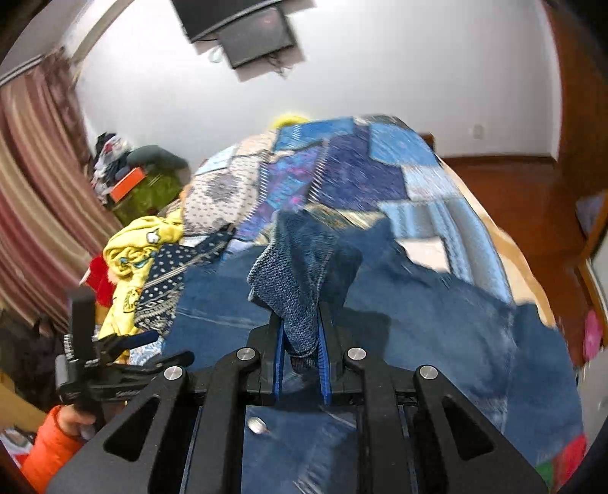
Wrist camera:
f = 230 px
In this image, the depth of the patchwork bedspread at (364,171) is roughly 52.1 centimetres.
The photo places pixel (208,163) at a depth of 71.7 centimetres.
Pixel (313,61) is at a depth of 99.8 centimetres.
The range from the camera to pixel (264,110) is 126.4 centimetres.
Depth-wise, of pixel (371,361) and pixel (303,442), the nearer is pixel (371,361).
